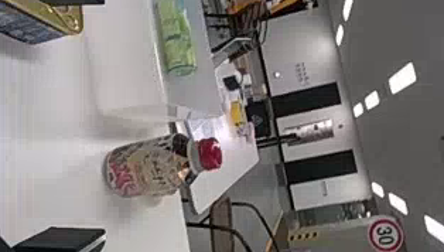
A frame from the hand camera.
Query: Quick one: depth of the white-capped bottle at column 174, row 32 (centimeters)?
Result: 58 centimeters, roughly.
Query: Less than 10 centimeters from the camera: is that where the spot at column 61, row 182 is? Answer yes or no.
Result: no
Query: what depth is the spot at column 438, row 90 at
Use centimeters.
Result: 331 centimeters.
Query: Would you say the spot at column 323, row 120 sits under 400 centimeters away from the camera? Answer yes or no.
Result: no
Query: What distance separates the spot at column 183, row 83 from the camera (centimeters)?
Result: Around 63 centimeters.
